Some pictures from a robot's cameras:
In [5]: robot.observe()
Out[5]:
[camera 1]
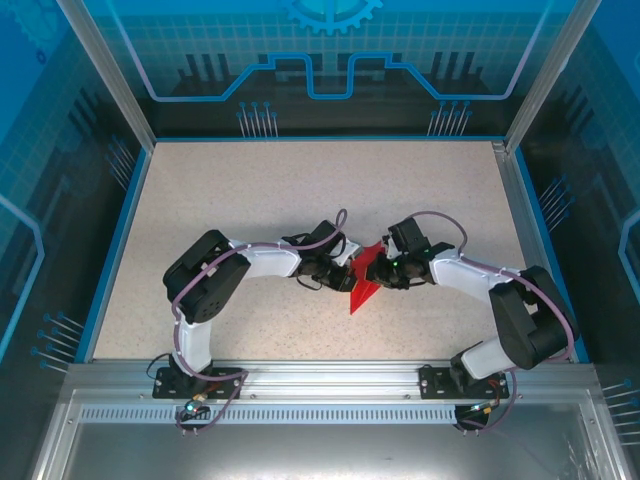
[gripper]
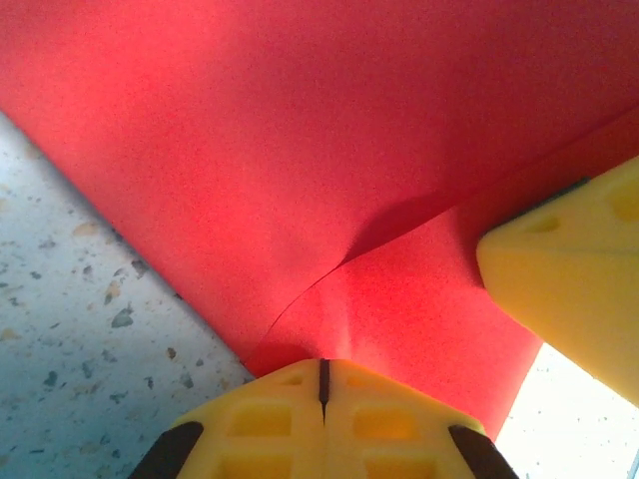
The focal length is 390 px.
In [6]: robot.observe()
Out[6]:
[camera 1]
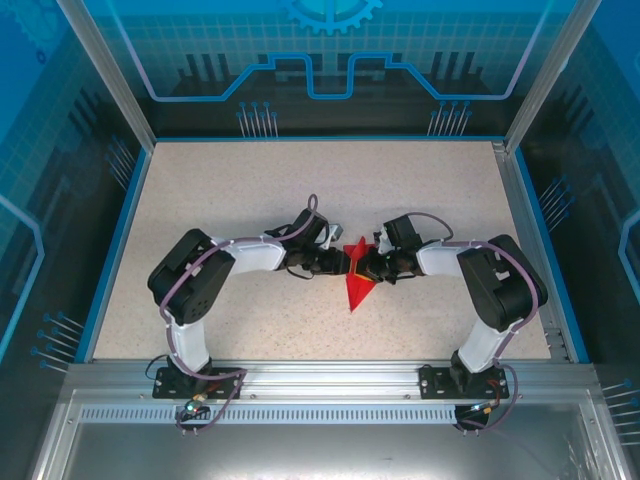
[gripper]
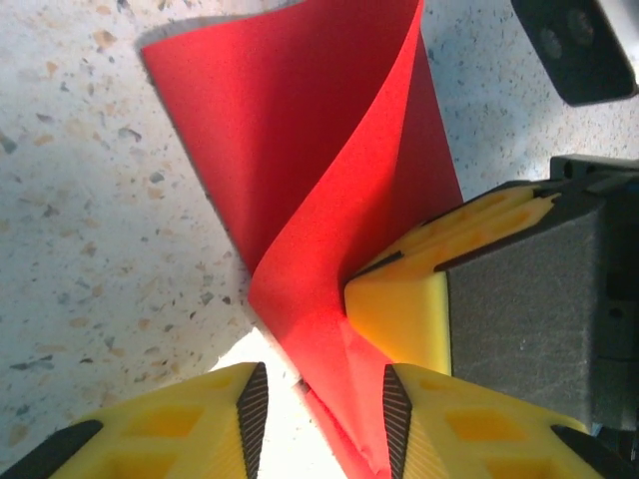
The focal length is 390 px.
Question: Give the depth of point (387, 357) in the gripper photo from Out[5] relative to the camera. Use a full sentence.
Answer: Seen from the camera, point (387, 357) in the gripper photo from Out[5] lies at a depth of 95 millimetres.

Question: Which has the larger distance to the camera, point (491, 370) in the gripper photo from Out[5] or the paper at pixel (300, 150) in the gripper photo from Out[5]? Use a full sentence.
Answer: Between point (491, 370) in the gripper photo from Out[5] and the paper at pixel (300, 150) in the gripper photo from Out[5], the one lying at greater depth is point (491, 370) in the gripper photo from Out[5].

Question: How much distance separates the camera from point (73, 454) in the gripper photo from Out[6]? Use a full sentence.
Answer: Point (73, 454) in the gripper photo from Out[6] is at a depth of 55 millimetres.

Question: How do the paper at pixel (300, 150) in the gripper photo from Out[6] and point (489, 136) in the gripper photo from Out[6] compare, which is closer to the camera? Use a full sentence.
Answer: When the paper at pixel (300, 150) in the gripper photo from Out[6] and point (489, 136) in the gripper photo from Out[6] are compared by distance to the camera, the closer is the paper at pixel (300, 150) in the gripper photo from Out[6].

